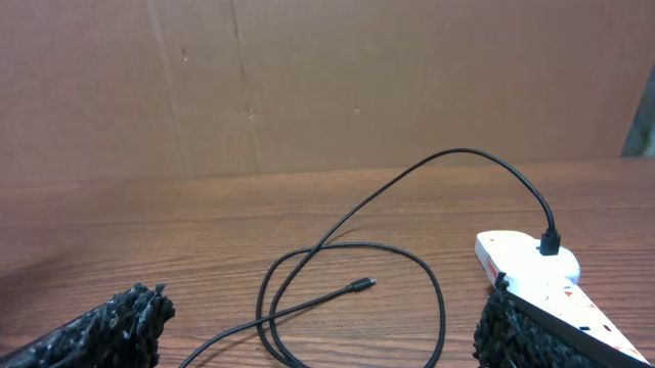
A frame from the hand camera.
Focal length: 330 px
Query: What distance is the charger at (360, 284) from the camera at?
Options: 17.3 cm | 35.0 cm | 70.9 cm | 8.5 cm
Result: 35.0 cm
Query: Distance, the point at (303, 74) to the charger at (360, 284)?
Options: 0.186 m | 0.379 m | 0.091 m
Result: 0.379 m
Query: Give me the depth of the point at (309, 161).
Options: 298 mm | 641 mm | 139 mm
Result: 641 mm
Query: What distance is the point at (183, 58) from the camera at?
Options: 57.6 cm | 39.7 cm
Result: 57.6 cm
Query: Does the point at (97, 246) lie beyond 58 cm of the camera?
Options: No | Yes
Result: No
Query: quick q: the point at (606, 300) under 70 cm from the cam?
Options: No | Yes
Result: Yes
